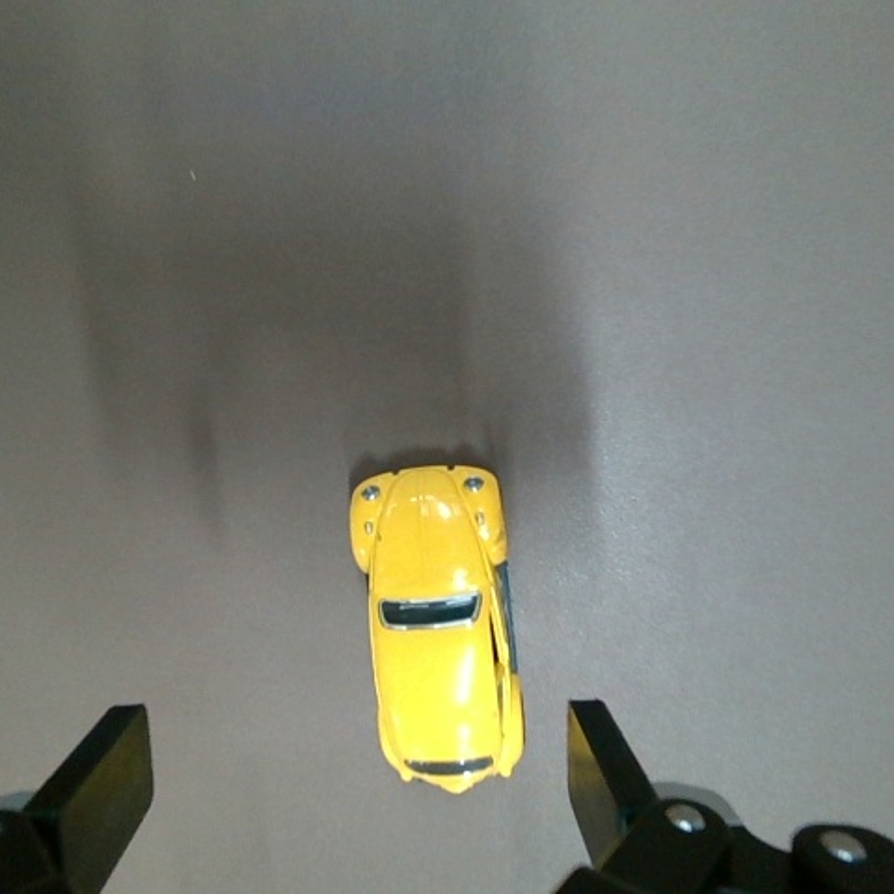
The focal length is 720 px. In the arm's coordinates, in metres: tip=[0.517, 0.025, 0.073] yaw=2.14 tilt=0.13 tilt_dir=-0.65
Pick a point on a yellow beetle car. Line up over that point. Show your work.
Yellow beetle car: at (427, 526)
Going straight down, the gripper lands at: (381, 653)
Error right in the image ≈ 0.013 m
Error up in the image ≈ 0.035 m
Image right, in the arm's axes = (cos(yaw), sin(yaw)) = (cos(2.14), sin(2.14)) = (-0.539, 0.842)
Image up, in the arm's axes = (-sin(yaw), cos(yaw)) = (-0.842, -0.539)
Move = error right · image right + error up · image up = 0.013 · (-0.539, 0.842) + 0.035 · (-0.842, -0.539) = (-0.036, -0.008) m
Target = tip + move = (0.517, 0.025) + (-0.036, -0.008) = (0.481, 0.017) m
Distance to move = √((-0.036)² + (-0.008)²) = 0.037 m
Lined up before moving (within 0.02 m)? 0.037 ≥ 0.02, so no
